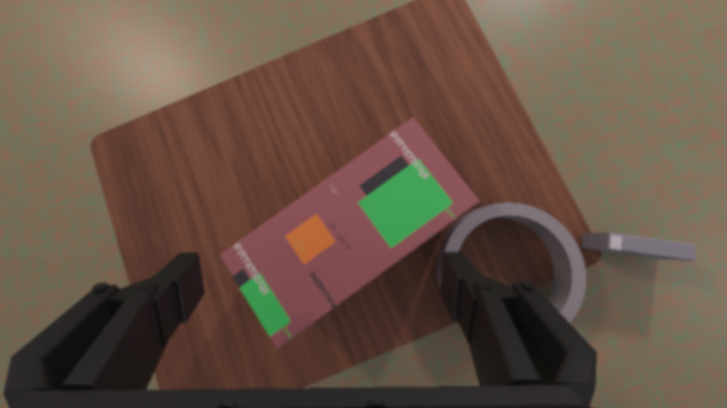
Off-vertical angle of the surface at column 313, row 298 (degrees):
90
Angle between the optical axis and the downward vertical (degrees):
7
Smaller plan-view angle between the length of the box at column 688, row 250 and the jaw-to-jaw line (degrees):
9
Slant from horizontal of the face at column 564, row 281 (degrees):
89
